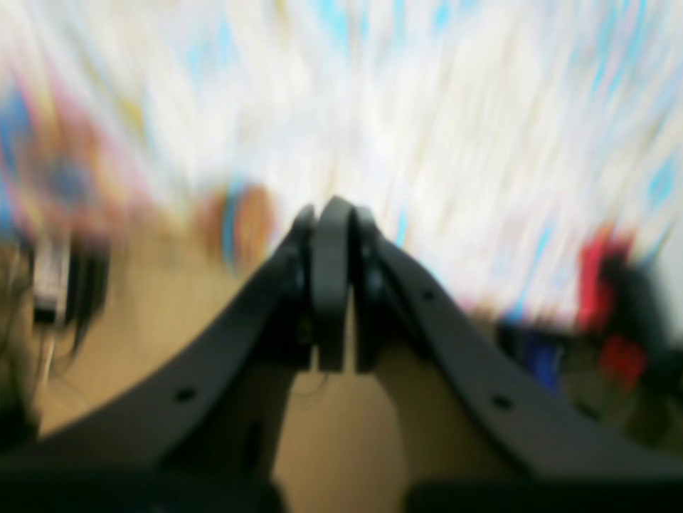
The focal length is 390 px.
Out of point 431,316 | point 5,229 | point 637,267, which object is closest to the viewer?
point 431,316

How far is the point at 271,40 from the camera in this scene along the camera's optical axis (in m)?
0.158

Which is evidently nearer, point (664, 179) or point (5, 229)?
point (5, 229)

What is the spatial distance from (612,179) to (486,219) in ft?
0.257

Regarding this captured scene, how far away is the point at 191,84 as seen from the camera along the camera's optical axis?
6.11 inches

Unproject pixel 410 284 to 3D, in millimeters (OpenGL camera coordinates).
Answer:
(15, -6, -83)

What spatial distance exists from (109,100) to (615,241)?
0.870 ft

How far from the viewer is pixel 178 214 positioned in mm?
167

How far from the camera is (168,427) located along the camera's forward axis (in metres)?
0.052

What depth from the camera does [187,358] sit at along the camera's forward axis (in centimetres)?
6.6

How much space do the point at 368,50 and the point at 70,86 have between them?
118 mm

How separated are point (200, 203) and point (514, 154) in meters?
0.153

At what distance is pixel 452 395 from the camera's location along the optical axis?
6.1 cm

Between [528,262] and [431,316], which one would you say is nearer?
[431,316]

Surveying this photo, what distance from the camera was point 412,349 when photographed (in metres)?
0.077

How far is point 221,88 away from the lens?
0.520ft

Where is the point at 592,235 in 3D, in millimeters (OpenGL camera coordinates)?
(143, 12, -221)

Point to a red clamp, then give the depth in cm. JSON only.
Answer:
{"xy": [617, 300], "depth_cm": 21.6}
